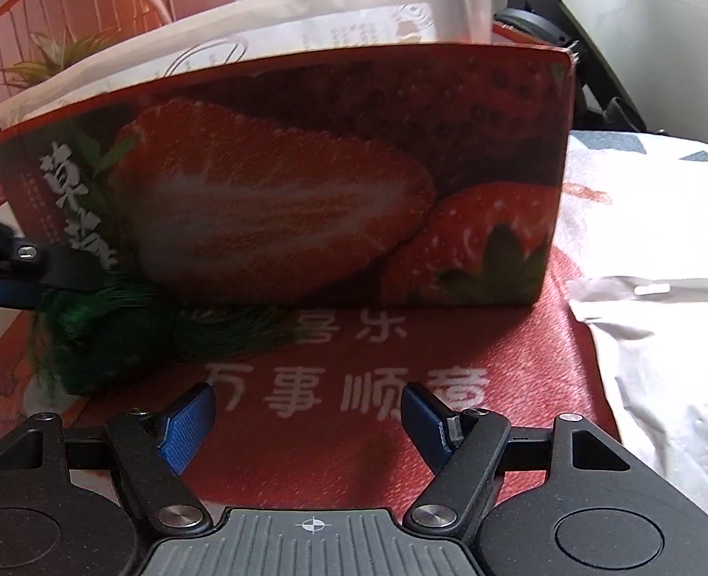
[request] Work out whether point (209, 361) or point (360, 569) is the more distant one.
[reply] Point (209, 361) sits farther back.
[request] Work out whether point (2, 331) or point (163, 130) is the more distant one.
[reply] Point (2, 331) sits farther back.
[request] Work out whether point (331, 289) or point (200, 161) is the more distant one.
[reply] Point (331, 289) sits farther back.
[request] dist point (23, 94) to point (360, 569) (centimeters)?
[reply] 26 centimetres
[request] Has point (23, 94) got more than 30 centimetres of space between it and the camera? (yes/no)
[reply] No
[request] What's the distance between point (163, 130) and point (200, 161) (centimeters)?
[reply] It comes to 2 centimetres.
